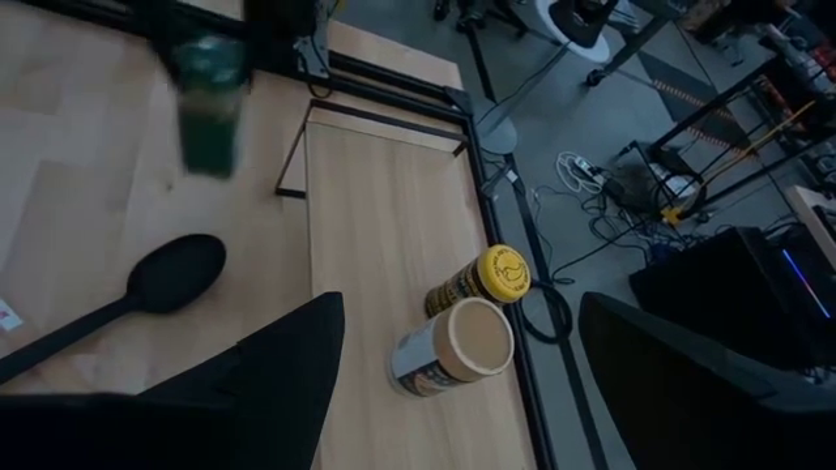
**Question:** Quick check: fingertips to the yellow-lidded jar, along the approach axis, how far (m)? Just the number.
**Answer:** 0.222

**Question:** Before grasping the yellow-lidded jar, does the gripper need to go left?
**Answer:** no

